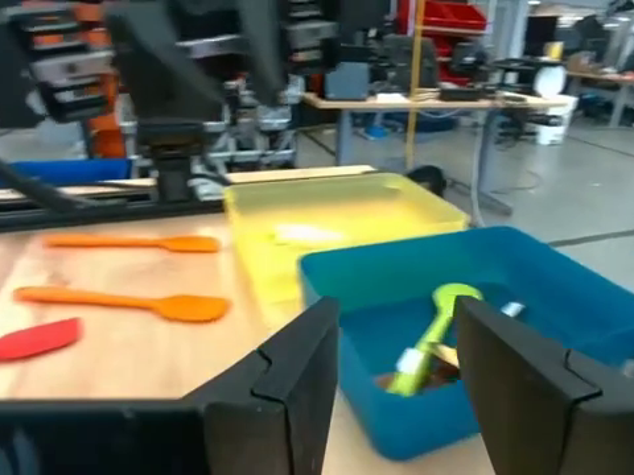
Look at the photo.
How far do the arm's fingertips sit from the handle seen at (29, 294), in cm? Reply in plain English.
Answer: Straight-line range from the fingertips to the handle seen at (29, 294): 44 centimeters.
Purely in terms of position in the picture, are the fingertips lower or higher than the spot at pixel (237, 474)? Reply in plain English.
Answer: The fingertips are higher in the picture.
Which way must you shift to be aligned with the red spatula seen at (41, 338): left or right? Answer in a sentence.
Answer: With the gripper as reference, the red spatula seen at (41, 338) sits to the left.
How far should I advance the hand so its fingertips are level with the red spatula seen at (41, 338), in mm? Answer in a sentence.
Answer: To be level with the red spatula seen at (41, 338), the gripper must still advance 209 millimeters.
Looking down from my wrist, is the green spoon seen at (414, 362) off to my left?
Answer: no
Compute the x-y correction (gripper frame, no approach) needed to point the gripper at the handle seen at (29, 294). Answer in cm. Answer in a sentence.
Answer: The in-plane displacement from the gripper axis to the handle seen at (29, 294) amounts to 33 centimeters to the left and 14 centimeters down.
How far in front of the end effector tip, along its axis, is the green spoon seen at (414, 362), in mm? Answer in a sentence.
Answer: The forward offset of the green spoon seen at (414, 362) from the gripper's fingertips along the approach axis is 181 millimeters.
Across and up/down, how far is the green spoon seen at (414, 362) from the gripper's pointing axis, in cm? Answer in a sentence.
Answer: To center the green spoon seen at (414, 362) on the tool axis, the gripper moves 4 centimeters to the right and 15 centimeters down.
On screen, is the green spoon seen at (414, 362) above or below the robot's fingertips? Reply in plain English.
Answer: In the frame, the green spoon seen at (414, 362) is below the robot's fingertips.
